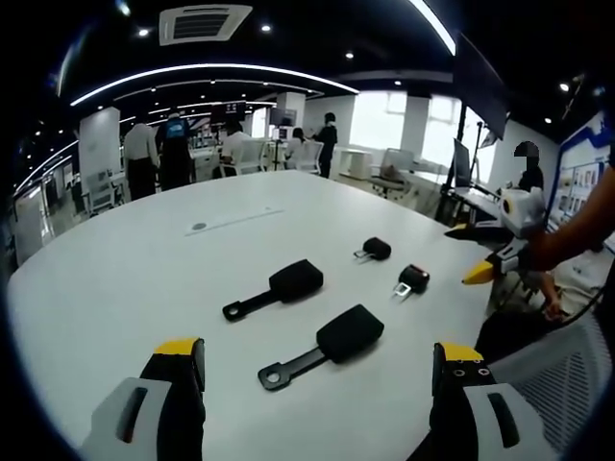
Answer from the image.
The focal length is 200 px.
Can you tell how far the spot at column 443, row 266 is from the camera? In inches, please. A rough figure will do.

16 in

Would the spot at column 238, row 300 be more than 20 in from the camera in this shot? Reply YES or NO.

NO

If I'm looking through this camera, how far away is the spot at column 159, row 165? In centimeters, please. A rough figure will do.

182 cm

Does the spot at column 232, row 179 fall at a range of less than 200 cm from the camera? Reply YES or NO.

YES

